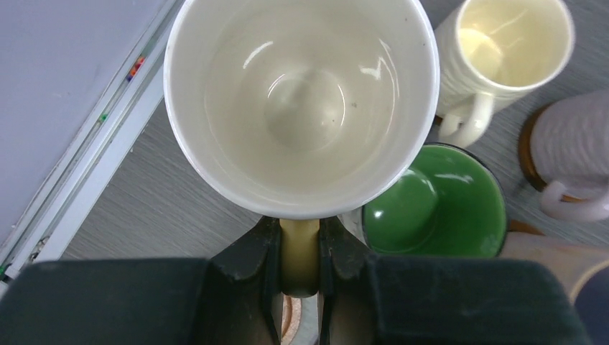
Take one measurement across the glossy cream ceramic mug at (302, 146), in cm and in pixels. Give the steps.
Real span ≈ 7.0 cm
Opposite edges: (180, 146), (421, 146)
Span in the image = 421 − 180 = 241 px
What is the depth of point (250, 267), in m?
0.075
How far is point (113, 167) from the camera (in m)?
0.336
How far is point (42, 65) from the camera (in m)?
0.275
